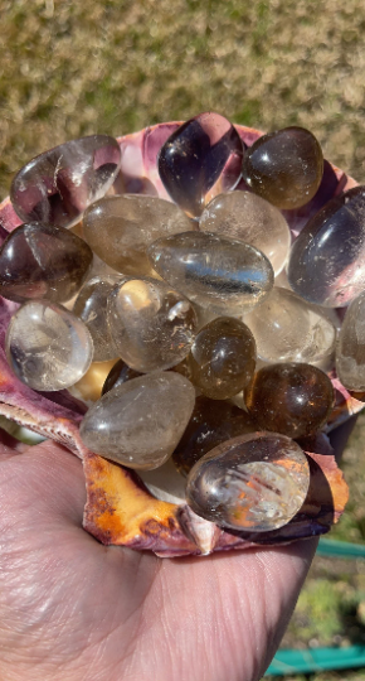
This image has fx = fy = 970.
Q1. Guess the length of the grey translucent stone at (x=214, y=270). No need to be exact. Answer in a sentence.
A1. In the real world, the longest dimension of the grey translucent stone at (x=214, y=270) is about 39mm.

Q2. I need the width of the clear quartz tumbled stone at (x=249, y=482). No need to be exact. Answer in a sentence.
A2. Width-wise, the clear quartz tumbled stone at (x=249, y=482) comes in at 28mm.

Q3. Across, is the grey translucent stone at (x=214, y=270) bigger than 41mm? True or false?
A3. False

Q4. how wide would u say the dark brown polished stone at (x=290, y=399) is
No need to be exact. Answer in a sentence.
A4. The true width of the dark brown polished stone at (x=290, y=399) is 23mm.

